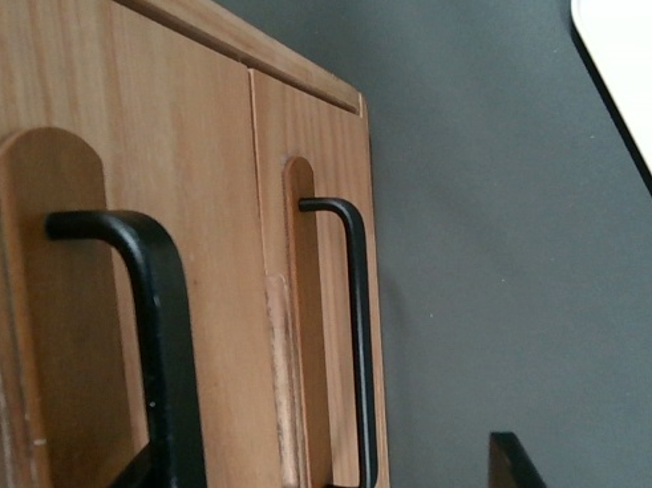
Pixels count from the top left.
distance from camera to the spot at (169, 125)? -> 183mm
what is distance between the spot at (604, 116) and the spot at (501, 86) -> 71mm
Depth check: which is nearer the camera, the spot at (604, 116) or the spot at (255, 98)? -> The spot at (255, 98)
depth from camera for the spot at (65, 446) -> 132mm
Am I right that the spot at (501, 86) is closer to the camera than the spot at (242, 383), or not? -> No
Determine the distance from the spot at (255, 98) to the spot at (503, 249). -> 211mm
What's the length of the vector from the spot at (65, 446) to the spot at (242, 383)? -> 91mm
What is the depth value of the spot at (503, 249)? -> 359mm
